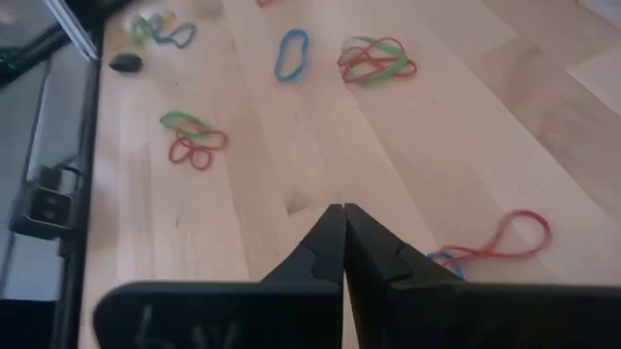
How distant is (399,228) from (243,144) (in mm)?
174

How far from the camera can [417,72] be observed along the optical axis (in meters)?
0.279

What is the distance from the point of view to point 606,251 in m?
0.177

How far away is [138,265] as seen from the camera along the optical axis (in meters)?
0.300

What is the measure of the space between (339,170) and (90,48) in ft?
1.719

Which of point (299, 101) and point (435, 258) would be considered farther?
point (299, 101)

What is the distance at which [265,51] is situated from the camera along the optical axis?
0.371m

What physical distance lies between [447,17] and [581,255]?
22.5 centimetres

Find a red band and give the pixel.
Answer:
(500, 237)

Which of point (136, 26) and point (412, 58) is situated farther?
point (136, 26)

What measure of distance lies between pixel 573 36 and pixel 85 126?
0.561 meters

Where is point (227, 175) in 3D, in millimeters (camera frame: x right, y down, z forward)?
(-78, 2, 307)

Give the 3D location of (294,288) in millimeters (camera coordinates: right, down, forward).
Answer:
(-2, 13, 35)

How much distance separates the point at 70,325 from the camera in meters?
0.299

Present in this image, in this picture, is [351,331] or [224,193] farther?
[224,193]

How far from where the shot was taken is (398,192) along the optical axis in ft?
0.778

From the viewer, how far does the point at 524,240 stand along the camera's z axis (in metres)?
0.193

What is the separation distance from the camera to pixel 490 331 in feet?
0.116
